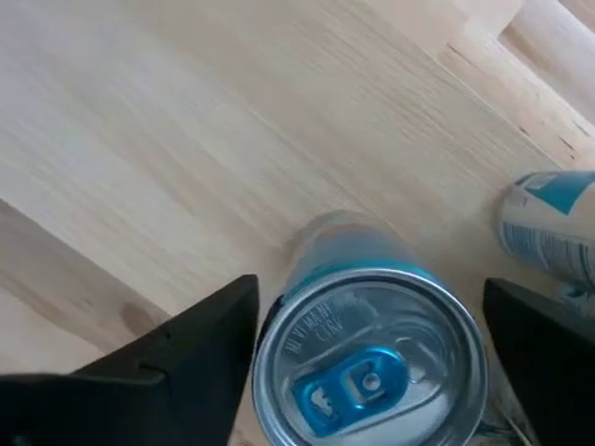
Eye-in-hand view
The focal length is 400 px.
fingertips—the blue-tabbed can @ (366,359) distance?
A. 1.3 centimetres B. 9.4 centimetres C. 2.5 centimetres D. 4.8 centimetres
C
